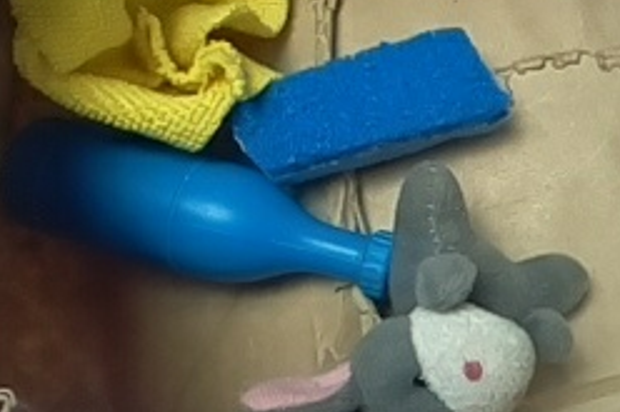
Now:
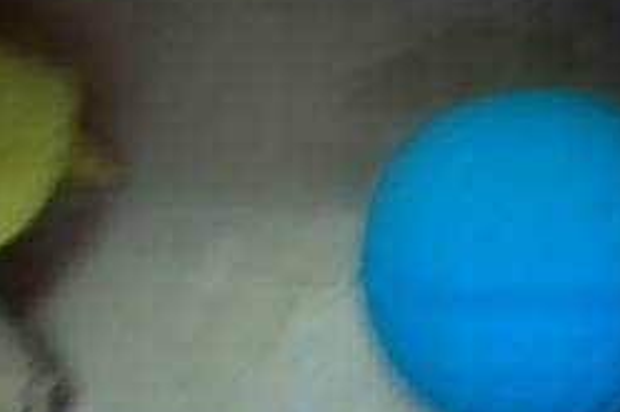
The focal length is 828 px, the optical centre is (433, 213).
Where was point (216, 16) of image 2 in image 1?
out of view
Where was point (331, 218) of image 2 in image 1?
out of view
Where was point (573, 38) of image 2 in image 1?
out of view
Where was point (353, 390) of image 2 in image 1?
out of view
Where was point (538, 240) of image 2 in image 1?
out of view
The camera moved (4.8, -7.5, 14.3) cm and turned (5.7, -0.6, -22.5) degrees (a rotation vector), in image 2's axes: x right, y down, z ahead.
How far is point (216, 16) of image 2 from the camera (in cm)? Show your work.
Same point in image 1: out of view, so can't triangulate
Depth ≈ 10.7 cm
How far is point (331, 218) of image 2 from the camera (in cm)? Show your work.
Same point in image 1: out of view, so can't triangulate
Depth ≈ 11.9 cm
